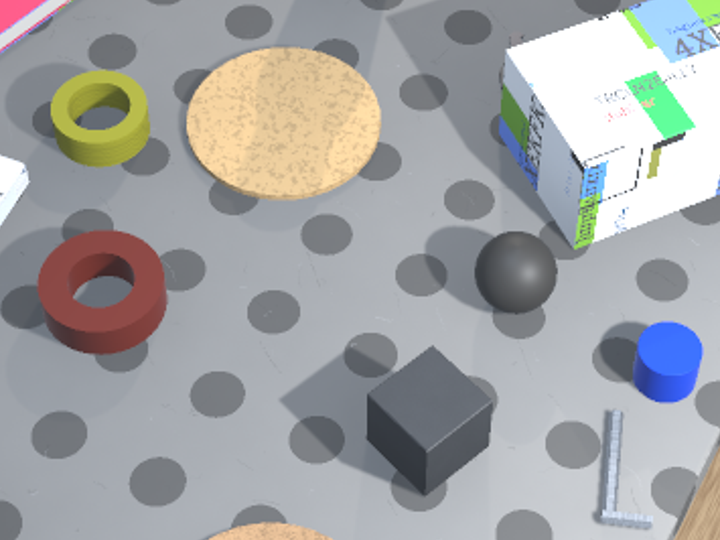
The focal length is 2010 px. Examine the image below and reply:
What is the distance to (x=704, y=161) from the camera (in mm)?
987

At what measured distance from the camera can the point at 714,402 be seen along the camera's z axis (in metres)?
0.946

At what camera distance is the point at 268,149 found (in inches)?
40.62

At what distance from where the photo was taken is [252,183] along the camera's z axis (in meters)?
1.018

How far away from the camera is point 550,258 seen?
95.6 cm

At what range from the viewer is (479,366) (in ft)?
3.144

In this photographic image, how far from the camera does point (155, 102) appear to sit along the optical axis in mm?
1055

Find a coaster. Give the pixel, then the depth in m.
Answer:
(282, 122), 1.042 m

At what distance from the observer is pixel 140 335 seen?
963 mm

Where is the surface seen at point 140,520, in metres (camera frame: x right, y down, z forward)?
(-0.098, 0.112, 0.911)
